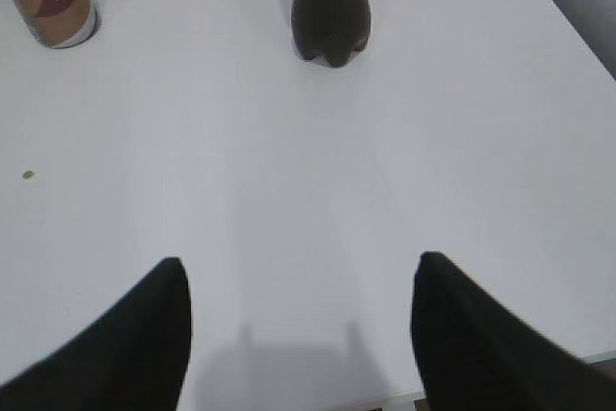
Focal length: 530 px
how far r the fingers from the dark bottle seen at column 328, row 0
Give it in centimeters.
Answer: approximately 27.6cm
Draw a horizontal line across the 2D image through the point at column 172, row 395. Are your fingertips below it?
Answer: no
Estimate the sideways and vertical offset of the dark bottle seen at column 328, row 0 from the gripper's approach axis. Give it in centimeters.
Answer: 2.2cm to the right and 3.8cm up
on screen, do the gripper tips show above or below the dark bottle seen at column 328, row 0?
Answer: below
